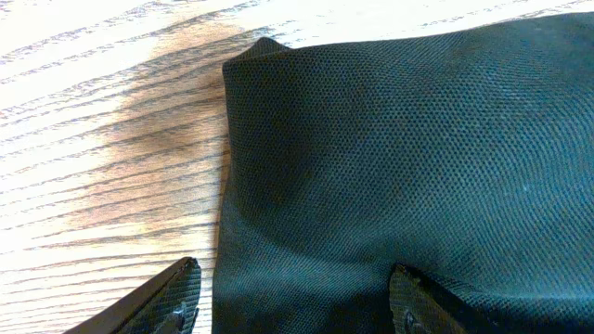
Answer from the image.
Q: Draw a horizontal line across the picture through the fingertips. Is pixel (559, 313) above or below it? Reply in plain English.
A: Pixel (559, 313) appears below the fingertips in the picture.
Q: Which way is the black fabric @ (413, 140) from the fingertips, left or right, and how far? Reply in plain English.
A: The side offset from the fingertips to the black fabric @ (413, 140) works out to 28 mm to the right.
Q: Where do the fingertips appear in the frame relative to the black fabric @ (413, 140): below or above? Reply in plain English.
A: In the frame, the fingertips are below the black fabric @ (413, 140).
